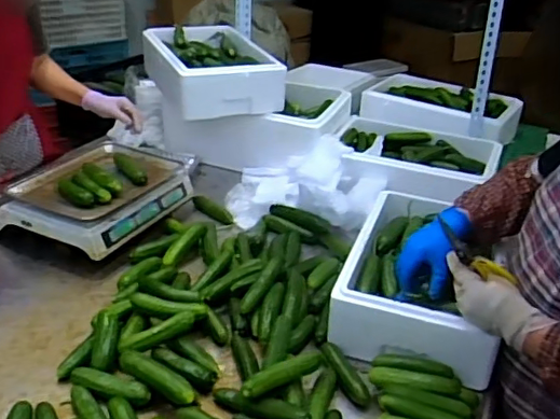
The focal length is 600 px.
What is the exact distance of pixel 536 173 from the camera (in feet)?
3.583

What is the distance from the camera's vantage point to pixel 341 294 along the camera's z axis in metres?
1.013

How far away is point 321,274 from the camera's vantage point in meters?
1.203

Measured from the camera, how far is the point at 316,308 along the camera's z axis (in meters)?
1.168

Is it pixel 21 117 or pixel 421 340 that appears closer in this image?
pixel 421 340

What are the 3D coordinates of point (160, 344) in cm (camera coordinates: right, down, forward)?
(-20.3, 22.9, 103.1)

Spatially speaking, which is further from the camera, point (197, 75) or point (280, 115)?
point (280, 115)

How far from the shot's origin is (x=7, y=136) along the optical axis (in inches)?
59.57

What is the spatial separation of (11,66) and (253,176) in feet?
2.130

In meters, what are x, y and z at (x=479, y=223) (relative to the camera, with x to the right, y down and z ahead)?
(0.368, 0.026, 1.096)

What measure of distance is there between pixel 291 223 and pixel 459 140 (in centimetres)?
56.9

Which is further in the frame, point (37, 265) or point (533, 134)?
point (533, 134)

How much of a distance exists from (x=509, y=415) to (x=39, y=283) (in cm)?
91.5

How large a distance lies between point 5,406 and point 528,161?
3.218ft

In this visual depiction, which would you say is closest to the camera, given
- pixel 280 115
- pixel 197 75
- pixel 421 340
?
pixel 421 340

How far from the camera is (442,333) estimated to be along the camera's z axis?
3.118 feet

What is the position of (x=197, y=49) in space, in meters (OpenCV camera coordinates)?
(-0.232, -0.456, 1.712)

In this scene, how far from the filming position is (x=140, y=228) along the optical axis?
1319mm

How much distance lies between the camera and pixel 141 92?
190.7 centimetres

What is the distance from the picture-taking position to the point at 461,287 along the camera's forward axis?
923 mm

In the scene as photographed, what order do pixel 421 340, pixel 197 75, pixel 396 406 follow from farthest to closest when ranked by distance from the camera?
pixel 197 75
pixel 421 340
pixel 396 406

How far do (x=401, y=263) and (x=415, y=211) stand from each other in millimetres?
307

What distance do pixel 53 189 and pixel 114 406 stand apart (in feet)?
1.938
